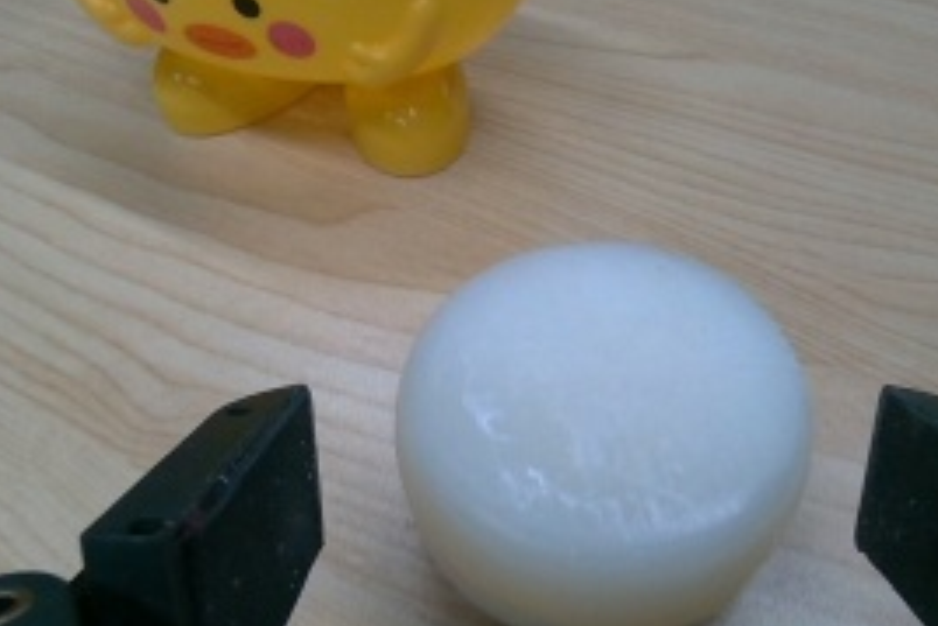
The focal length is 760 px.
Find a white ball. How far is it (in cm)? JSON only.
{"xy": [603, 424], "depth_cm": 11.1}
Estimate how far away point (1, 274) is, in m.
0.18
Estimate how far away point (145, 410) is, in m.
0.16
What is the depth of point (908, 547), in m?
0.09
